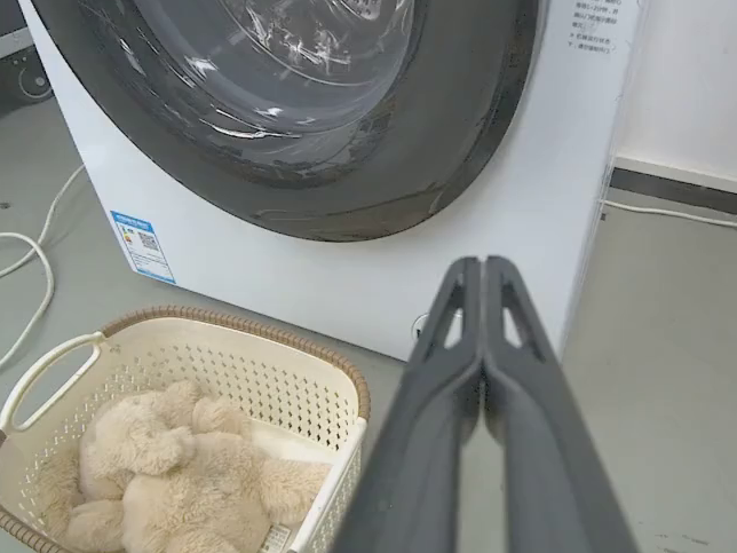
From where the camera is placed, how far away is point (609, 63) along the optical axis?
1.168 ft

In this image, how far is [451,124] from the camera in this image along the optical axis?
397mm

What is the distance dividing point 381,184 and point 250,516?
320 millimetres

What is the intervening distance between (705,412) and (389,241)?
0.446 metres

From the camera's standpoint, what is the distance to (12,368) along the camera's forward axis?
78.8 centimetres

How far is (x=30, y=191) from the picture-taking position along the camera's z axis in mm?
1100

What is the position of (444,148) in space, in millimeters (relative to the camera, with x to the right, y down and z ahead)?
(56, -97, 412)

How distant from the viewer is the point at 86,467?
572 mm

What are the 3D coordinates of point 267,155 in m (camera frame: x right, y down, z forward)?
(-0.091, -0.112, 0.530)

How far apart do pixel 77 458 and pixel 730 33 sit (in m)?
0.968

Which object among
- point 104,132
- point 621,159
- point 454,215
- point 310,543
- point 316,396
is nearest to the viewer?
point 310,543

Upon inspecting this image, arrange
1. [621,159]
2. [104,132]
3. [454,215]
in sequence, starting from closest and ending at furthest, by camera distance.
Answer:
[454,215] → [104,132] → [621,159]

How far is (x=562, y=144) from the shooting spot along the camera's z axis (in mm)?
412

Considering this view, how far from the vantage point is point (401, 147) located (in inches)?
17.21

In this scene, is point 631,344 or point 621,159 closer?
point 631,344

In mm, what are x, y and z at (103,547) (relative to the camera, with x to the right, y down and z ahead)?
(-230, 238, 549)

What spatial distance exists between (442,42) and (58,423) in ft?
1.623

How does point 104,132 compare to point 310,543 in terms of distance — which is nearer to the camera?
point 310,543

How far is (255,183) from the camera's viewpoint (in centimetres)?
54.4

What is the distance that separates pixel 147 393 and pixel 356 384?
0.740 ft

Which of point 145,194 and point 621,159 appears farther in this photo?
point 621,159

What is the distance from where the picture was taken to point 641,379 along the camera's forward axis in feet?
2.238

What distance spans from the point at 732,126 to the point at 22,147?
1339 millimetres
